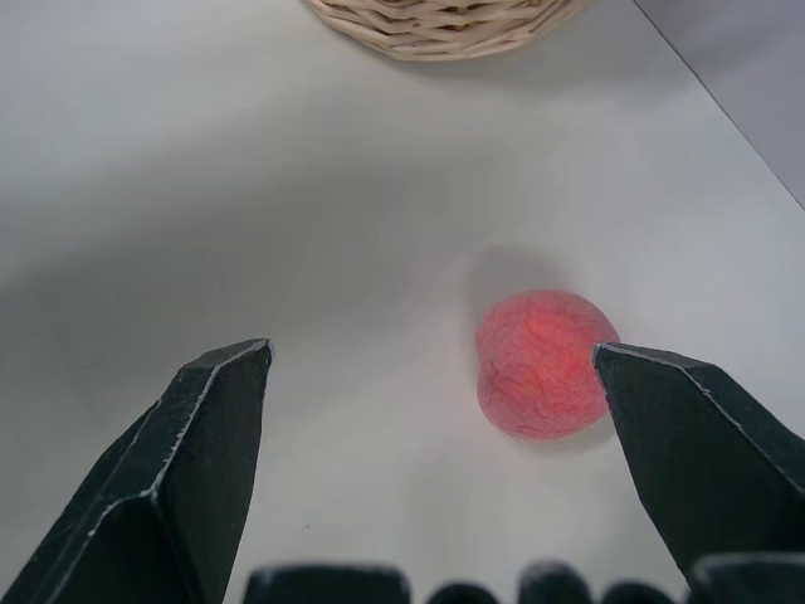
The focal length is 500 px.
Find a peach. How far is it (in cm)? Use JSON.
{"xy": [541, 363], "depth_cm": 16.8}
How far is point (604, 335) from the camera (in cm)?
17.2
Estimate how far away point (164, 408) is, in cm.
6.8
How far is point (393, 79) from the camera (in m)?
0.250
